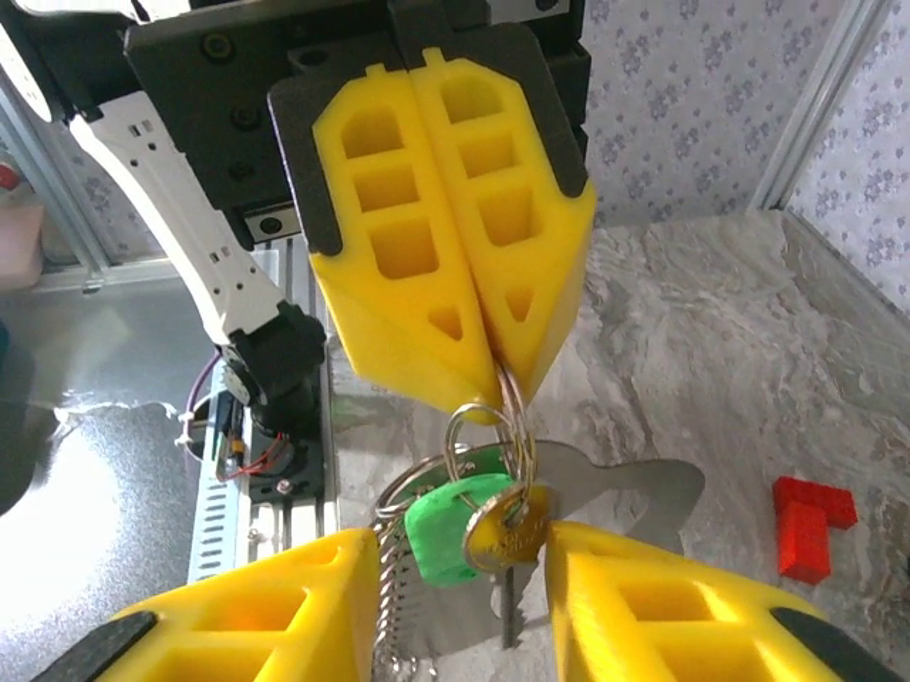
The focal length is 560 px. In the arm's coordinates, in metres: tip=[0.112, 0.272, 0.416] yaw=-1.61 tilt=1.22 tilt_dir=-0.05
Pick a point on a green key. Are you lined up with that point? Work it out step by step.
Green key: at (437, 519)
Spot straight below the gripper: (463, 551)
Offset right in the image ≈ -0.004 m
Offset up in the image ≈ 0.005 m
Image right, in the arm's axes = (cos(yaw), sin(yaw)) = (cos(-1.61), sin(-1.61)) = (-0.039, -0.999)
Image up, in the arm's axes = (-sin(yaw), cos(yaw)) = (0.999, -0.039)
Move = offset right × image right + offset up × image up = -0.004 × (-0.039, -0.999) + 0.005 × (0.999, -0.039) = (0.005, 0.004) m
New position = tip + move = (0.112, 0.272) + (0.005, 0.004) = (0.117, 0.276) m
Distance to move = √(0.005² + 0.004²) = 0.006 m
Lined up (within 0.02 m)? 0.006 < 0.02, so yes
